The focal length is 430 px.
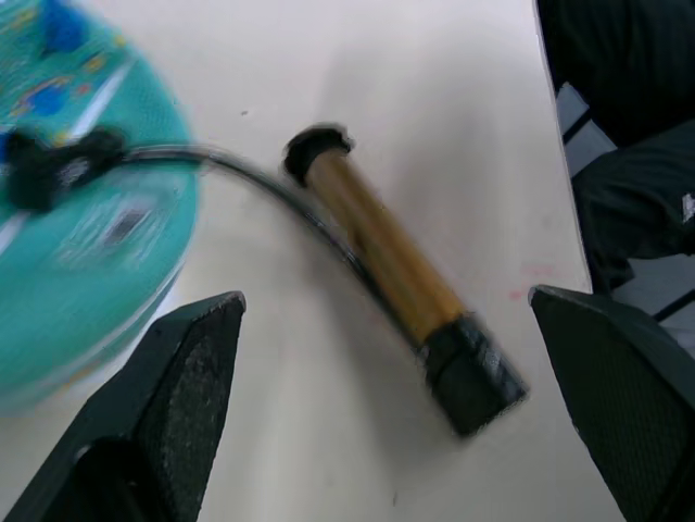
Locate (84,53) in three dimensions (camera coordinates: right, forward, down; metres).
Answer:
(-0.103, 0.167, -0.081)

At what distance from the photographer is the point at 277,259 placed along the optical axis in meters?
0.232

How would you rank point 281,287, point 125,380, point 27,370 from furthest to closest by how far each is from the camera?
point 281,287, point 27,370, point 125,380

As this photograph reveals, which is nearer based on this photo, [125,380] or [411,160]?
[125,380]

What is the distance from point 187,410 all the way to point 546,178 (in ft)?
0.951

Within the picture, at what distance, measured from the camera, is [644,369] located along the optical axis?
6.4 cm

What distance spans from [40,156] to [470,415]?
187mm

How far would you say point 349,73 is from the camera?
0.337m

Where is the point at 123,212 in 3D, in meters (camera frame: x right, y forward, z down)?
(-0.083, 0.160, -0.018)

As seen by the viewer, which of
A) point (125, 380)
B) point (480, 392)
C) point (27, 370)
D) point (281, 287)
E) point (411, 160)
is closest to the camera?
point (125, 380)

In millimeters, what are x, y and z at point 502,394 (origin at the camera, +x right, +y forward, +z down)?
(60, 165, 51)

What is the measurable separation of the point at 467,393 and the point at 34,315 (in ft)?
0.508

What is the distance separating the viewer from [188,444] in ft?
0.223

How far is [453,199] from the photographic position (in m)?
0.271

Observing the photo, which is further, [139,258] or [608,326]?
[139,258]

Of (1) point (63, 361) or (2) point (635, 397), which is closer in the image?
(2) point (635, 397)

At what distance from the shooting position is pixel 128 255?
154 millimetres

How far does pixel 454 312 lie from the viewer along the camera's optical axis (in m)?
0.186

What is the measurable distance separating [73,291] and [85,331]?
0.014 meters

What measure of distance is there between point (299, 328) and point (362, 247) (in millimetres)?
52

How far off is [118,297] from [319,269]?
10.6 centimetres

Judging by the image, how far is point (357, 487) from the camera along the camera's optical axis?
0.172 metres

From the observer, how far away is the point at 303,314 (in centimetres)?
21.5
